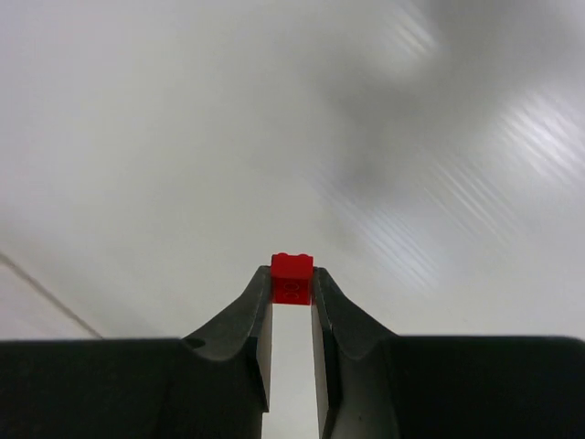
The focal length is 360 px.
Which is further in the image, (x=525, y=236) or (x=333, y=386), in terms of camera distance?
(x=525, y=236)

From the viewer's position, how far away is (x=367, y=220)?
0.215 m

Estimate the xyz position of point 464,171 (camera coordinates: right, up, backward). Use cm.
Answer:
(8.4, 2.7, -18.2)

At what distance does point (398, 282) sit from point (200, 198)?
14.5 cm

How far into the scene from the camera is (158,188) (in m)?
0.261

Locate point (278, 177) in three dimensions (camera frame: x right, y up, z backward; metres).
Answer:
(-0.013, 0.028, -0.222)

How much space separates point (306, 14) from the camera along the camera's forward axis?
17.3 centimetres

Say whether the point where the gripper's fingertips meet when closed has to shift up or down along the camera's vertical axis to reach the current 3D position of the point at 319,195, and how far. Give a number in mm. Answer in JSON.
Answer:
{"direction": "up", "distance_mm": 39}

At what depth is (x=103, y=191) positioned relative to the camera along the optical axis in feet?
0.928

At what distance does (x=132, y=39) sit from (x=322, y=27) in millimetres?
117

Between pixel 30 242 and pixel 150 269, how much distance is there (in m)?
0.149

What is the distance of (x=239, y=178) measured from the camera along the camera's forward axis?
0.763 feet

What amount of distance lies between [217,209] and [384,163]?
0.394ft

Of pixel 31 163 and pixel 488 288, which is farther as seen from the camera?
pixel 31 163

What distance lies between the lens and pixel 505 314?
0.699 feet

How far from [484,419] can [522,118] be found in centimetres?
17.1

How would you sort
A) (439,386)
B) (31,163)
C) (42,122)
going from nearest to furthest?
1. (439,386)
2. (42,122)
3. (31,163)

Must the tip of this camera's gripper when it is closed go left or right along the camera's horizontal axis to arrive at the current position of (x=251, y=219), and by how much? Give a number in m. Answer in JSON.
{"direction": "left", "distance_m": 0.029}

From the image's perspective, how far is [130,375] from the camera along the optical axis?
0.032 metres

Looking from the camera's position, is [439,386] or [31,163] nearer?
[439,386]

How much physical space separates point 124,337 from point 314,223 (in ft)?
0.901

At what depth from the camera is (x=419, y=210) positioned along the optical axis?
7.90 inches

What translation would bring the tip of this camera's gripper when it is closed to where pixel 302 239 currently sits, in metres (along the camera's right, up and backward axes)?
(0.005, 0.012, -0.090)

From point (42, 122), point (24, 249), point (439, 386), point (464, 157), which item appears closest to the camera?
point (439, 386)

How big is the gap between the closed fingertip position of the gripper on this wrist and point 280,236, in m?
0.096

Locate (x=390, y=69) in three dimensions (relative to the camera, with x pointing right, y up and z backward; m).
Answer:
(0.044, 0.074, -0.172)

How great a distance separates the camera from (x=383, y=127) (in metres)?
0.186
